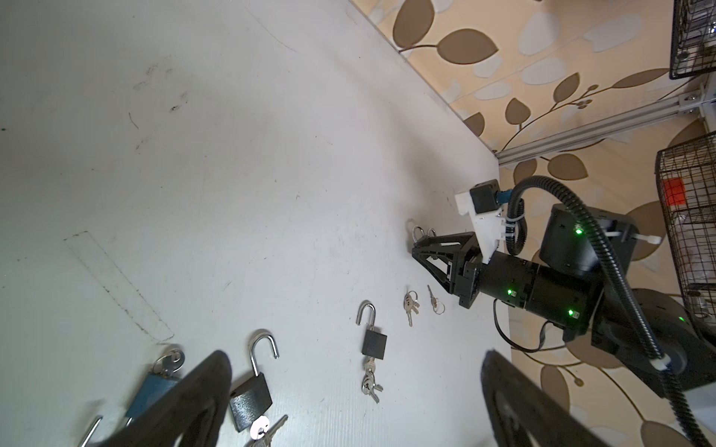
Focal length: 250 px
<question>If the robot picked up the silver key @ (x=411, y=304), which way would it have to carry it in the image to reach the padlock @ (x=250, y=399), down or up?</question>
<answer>Down</answer>
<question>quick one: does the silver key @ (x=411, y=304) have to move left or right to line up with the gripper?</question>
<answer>Left</answer>
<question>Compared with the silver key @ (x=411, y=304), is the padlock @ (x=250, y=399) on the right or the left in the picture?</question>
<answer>Left</answer>
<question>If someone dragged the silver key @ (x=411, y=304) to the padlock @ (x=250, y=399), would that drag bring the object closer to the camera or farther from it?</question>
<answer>Closer</answer>
